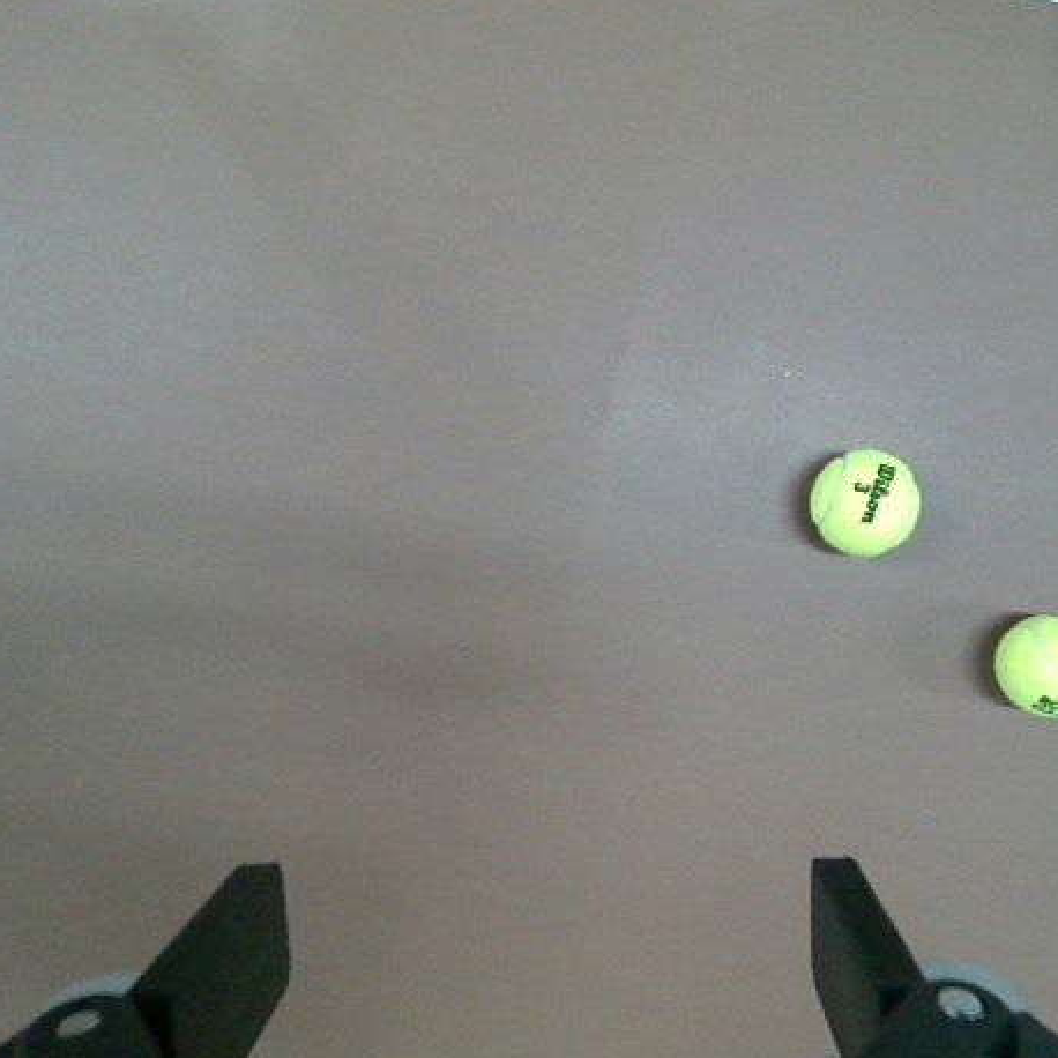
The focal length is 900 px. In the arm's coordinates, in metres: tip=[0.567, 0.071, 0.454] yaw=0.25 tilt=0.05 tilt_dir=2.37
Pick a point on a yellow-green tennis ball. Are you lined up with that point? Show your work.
Yellow-green tennis ball: at (867, 495)
Where the gripper would land: (606, 591)
Gap right in the picture ≈ 0.167 m
Gap up in the picture ≈ 0.065 m
Picture right, in the arm's axes = (cos(yaw), sin(yaw)) = (cos(0.25), sin(0.25)) = (0.969, 0.247)
Picture up, in the arm's axes = (-sin(yaw), cos(yaw)) = (-0.247, 0.969)
Move = gap right × picture right + gap up × picture up = 0.167 × (0.969, 0.247) + 0.065 × (-0.247, 0.969) = (0.146, 0.104) m
Goal = tip + move = (0.567, 0.071) + (0.146, 0.104) = (0.713, 0.175) m
Distance to move = √(0.146² + 0.104²) = 0.179 m
Lined up (within 0.02 m)? 0.179 ≥ 0.02, so no
